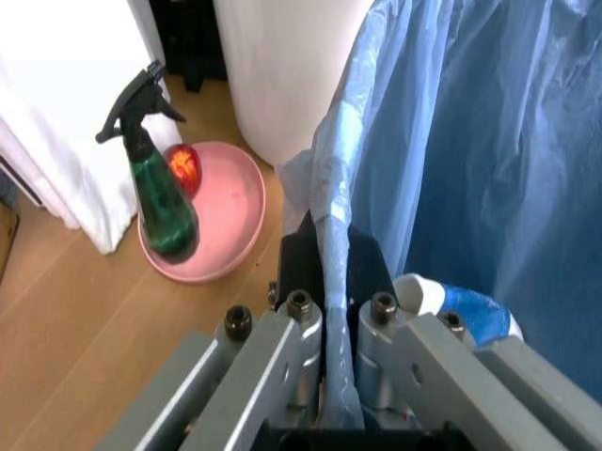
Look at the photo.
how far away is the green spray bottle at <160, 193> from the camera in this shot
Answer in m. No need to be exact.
~0.40 m

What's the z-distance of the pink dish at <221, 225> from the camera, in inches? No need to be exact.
~20 in

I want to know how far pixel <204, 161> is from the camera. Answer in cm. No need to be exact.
~55 cm

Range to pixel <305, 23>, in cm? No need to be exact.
~37 cm

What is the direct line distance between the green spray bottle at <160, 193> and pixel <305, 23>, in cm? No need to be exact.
~25 cm

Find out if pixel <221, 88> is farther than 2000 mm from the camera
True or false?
false

